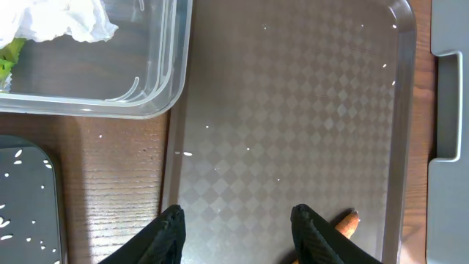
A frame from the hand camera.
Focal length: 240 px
1. How far are the gripper fingertips from the tissue at pixel 38,20? Use mm. Roughly is fine. Tell me briefly.
Approximately 148 millimeters.
